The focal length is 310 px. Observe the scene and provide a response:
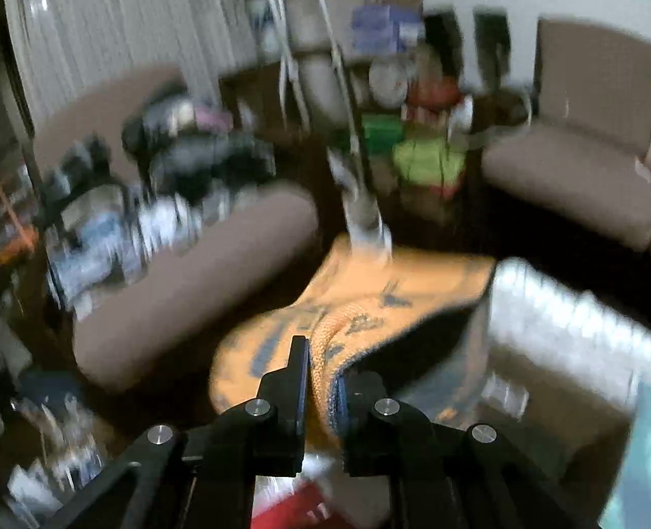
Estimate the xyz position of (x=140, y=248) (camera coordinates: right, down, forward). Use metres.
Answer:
(-0.434, -0.040, 0.653)

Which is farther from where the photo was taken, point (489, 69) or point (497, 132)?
point (489, 69)

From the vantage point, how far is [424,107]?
1.179 metres

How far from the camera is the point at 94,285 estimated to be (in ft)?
1.895

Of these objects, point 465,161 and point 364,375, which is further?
point 465,161

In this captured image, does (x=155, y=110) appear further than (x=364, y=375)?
Yes

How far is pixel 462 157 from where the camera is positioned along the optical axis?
1066 mm

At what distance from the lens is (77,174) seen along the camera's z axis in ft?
1.739

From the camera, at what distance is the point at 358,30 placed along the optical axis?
1.321m

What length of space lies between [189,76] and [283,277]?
89.7 centimetres

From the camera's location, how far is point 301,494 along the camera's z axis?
0.604 ft

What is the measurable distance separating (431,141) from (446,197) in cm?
22.7

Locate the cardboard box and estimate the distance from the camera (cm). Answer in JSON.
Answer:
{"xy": [546, 393], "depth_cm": 20.9}

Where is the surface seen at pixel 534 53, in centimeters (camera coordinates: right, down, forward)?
(98.6, -98.6, 97.9)

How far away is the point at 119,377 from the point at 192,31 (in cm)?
121.1

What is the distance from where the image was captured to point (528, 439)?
0.606ft

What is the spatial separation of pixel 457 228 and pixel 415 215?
0.211 m

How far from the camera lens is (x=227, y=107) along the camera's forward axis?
1119mm
